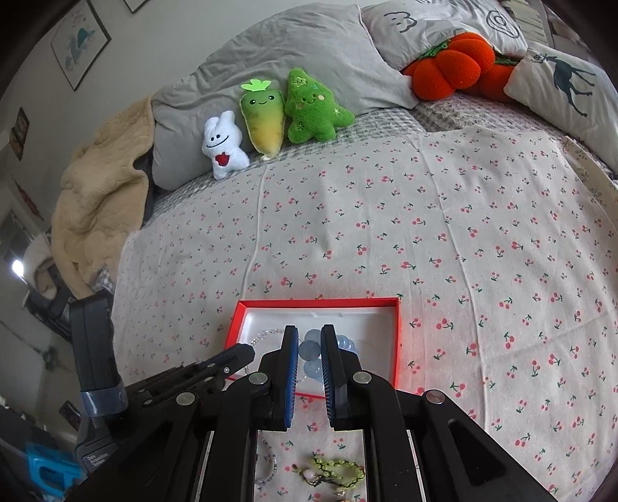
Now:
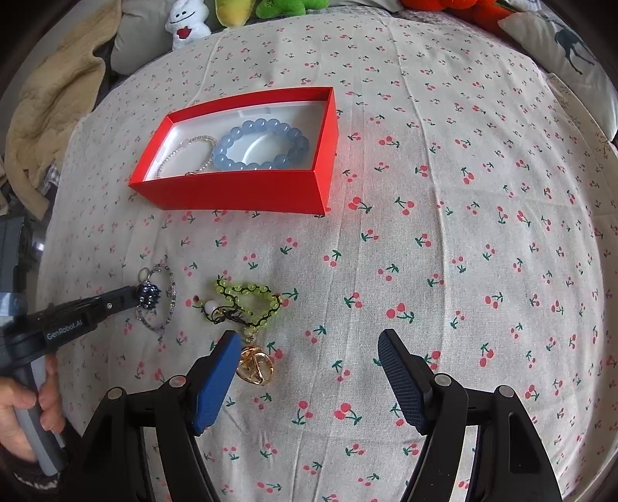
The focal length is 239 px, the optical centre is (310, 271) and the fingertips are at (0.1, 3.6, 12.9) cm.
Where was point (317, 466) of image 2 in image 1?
out of view
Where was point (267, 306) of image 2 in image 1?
[355, 475]
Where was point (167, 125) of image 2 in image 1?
[242, 310]
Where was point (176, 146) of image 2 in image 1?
[255, 334]
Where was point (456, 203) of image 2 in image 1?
[498, 373]
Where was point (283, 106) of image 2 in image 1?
[354, 313]
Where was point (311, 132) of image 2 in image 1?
[383, 342]
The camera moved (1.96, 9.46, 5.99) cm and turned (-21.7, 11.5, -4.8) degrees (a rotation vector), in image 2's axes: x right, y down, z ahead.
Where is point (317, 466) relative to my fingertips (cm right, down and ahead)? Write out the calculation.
In image 1: out of view, so can't triangulate
Depth ≈ 12.3 cm
Right of the camera ≈ 0.5 cm
Down from the camera ≈ 13.3 cm
Offset = (right, down, depth) - fingertips = (0.5, 13.3, 12.3) - (0.1, 3.6, 12.9) = (0.4, 9.7, -0.6) cm
Between the fingers? no
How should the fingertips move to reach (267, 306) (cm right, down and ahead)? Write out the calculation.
In image 1: (355, 475)
Lens distortion: too large to triangulate
Depth ≈ 16.6 cm
Right of the camera = (x - centre x) × depth / focal length = (267 - 310) × 16.6 / 239 = -3.0 cm
Down from the camera = (y - centre y) × depth / focal length = (306 - 271) × 16.6 / 239 = 2.4 cm
Offset = (right, down, depth) - fingertips = (-3.0, 2.4, 16.6) - (0.1, 3.6, 12.9) = (-3.1, -1.2, 3.7) cm
Between the fingers? no
